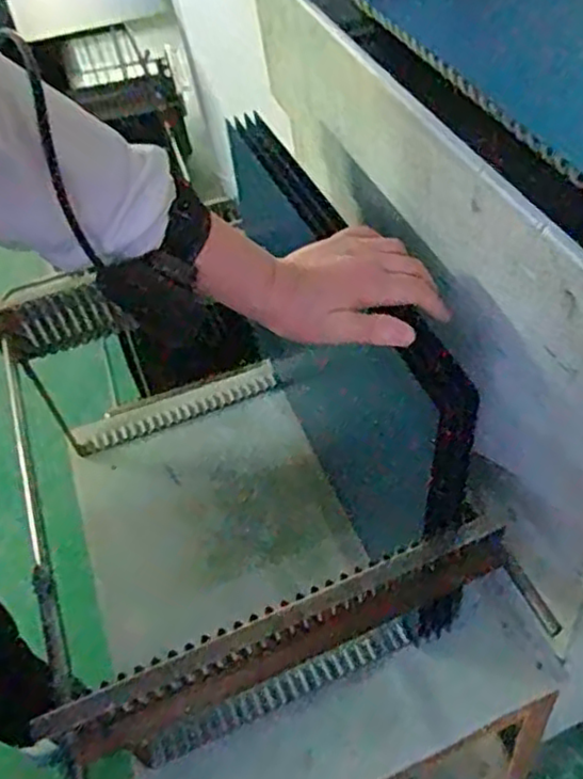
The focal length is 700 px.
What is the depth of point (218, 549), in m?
0.905
